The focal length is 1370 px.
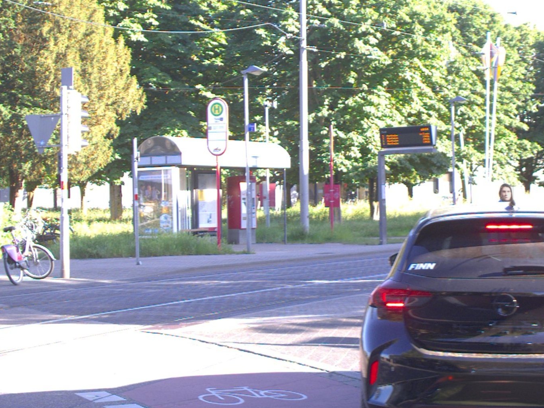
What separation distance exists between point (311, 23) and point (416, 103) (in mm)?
8132

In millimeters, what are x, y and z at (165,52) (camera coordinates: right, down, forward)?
(-4186, -5919, 53916)

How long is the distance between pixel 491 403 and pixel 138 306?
39.9 feet

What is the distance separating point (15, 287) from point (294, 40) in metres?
28.8

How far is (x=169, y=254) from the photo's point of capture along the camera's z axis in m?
31.4

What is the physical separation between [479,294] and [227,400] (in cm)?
356

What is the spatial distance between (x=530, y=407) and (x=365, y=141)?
46382mm

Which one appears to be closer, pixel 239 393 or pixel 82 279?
pixel 239 393

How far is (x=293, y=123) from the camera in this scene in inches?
2091

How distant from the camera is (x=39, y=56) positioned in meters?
41.2

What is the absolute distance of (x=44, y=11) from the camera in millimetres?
41340

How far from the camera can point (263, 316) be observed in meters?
16.7

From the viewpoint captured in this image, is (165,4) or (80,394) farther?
(165,4)

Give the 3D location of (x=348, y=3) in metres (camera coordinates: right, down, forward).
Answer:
(2.84, -7.36, 50.70)

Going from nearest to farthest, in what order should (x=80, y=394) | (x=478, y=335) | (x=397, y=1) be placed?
(x=478, y=335) < (x=80, y=394) < (x=397, y=1)

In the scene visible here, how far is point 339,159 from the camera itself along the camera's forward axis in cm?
5298

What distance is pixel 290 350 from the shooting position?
43.5 ft

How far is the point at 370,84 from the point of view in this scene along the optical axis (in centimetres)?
5240

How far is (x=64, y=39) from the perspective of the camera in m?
39.8

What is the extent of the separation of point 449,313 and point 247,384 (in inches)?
163

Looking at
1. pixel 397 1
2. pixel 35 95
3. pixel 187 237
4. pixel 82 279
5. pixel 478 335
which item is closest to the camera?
pixel 478 335

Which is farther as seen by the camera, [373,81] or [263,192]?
[373,81]

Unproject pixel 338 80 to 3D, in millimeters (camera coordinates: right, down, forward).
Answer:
(2503, -4656, 52054)
